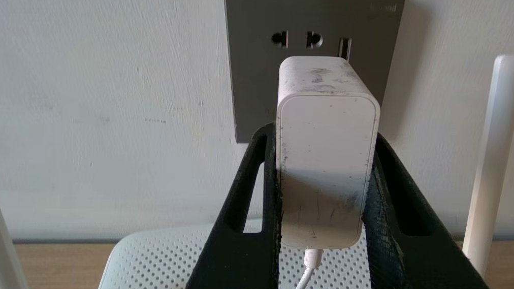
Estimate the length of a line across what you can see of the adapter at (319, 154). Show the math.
Actual span ~ 2.9 cm
Endpoints: (276, 152), (372, 158)
Apparent span = sqrt((372 - 276)**2 + (158 - 152)**2) = 96 px
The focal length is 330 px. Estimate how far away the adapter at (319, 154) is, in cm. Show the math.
Depth = focal length * actual span / apparent span = 330 * 2.9 / 96 = 10.0 cm
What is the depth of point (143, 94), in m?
0.196
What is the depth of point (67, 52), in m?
0.180
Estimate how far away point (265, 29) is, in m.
0.170
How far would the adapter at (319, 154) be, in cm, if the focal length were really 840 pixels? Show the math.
Depth = focal length * actual span / apparent span = 840 * 2.9 / 96 = 25.4 cm
